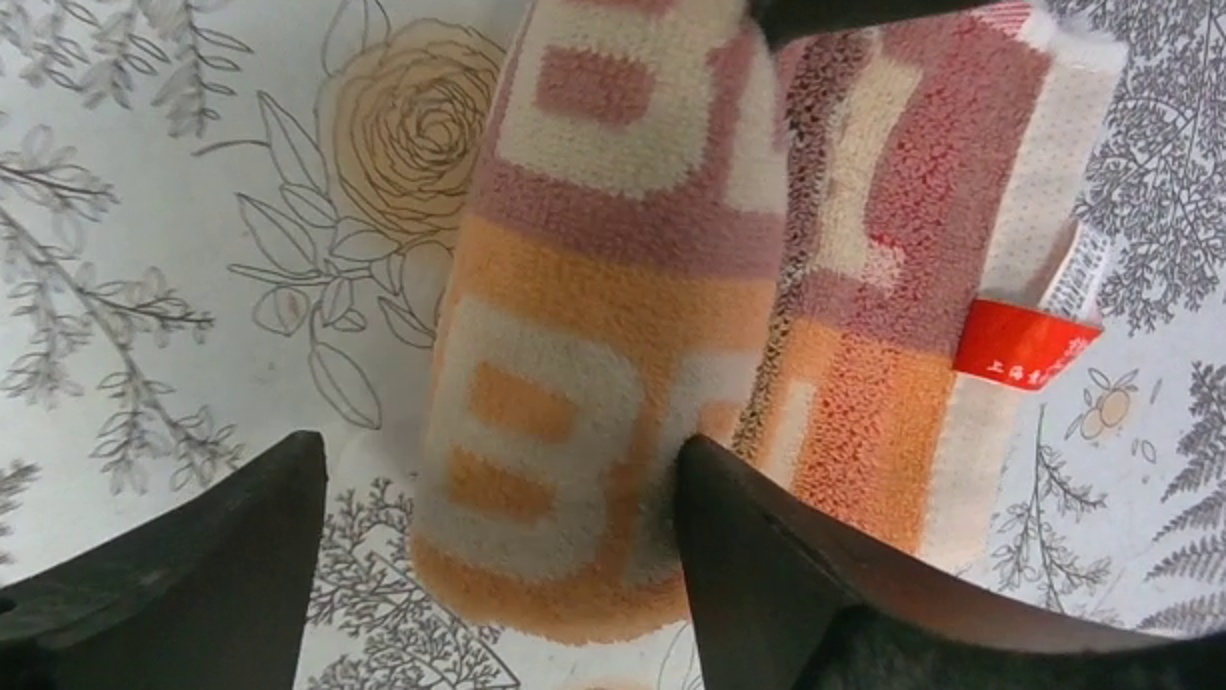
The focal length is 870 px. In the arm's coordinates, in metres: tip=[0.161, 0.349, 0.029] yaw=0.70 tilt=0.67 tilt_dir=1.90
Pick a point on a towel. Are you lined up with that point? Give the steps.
Towel: pixel (627, 339)
Going straight down, the gripper lands at: (496, 449)
Error right in the image ≈ 0.014 m
Error up in the image ≈ 0.023 m
Image right, in the arm's axes = (cos(yaw), sin(yaw)) = (cos(0.70), sin(0.70)) = (0.765, 0.644)
Image up, in the arm's axes = (-sin(yaw), cos(yaw)) = (-0.644, 0.765)
Move = error right × image right + error up × image up = 0.014 × (0.765, 0.644) + 0.023 × (-0.644, 0.765) = (-0.004, 0.027) m
Goal = tip + move = (0.161, 0.349) + (-0.004, 0.027) = (0.157, 0.376) m
Length of the move = √((-0.004)² + 0.027²) = 0.027 m
Lined up (within 0.02 m)? 0.027 ≥ 0.02, so no
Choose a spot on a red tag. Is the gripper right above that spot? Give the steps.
Red tag: pixel (1021, 343)
Going straight down, the gripper lands at: (496, 449)
Error right in the image ≈ 0.105 m
Error up in the image ≈ 0.013 m
Image right, in the arm's axes = (cos(yaw), sin(yaw)) = (cos(0.70), sin(0.70)) = (0.765, 0.644)
Image up, in the arm's axes = (-sin(yaw), cos(yaw)) = (-0.644, 0.765)
Move = error right × image right + error up × image up = 0.105 × (0.765, 0.644) + 0.013 × (-0.644, 0.765) = (0.072, 0.078) m
Goal = tip + move = (0.161, 0.349) + (0.072, 0.078) = (0.233, 0.427) m
Length of the move = √(0.072² + 0.078²) = 0.106 m
Lined up (within 0.02 m)? 0.106 ≥ 0.02, so no
